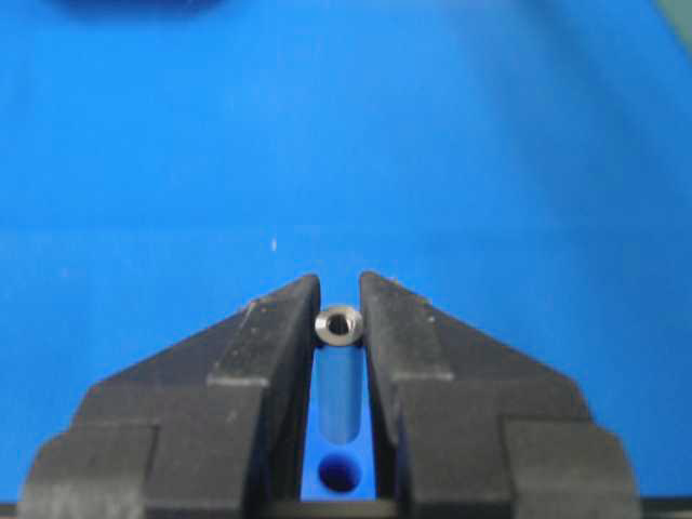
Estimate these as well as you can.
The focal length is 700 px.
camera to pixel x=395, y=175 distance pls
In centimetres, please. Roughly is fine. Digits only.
34
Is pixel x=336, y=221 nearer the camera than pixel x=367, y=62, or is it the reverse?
pixel x=336, y=221
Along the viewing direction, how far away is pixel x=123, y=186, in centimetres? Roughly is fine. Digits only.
32
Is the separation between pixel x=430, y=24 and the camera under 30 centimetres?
no
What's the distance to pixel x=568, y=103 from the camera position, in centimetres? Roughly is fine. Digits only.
39
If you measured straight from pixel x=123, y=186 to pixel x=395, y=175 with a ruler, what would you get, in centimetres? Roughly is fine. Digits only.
13
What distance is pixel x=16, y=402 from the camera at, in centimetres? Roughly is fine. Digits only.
25
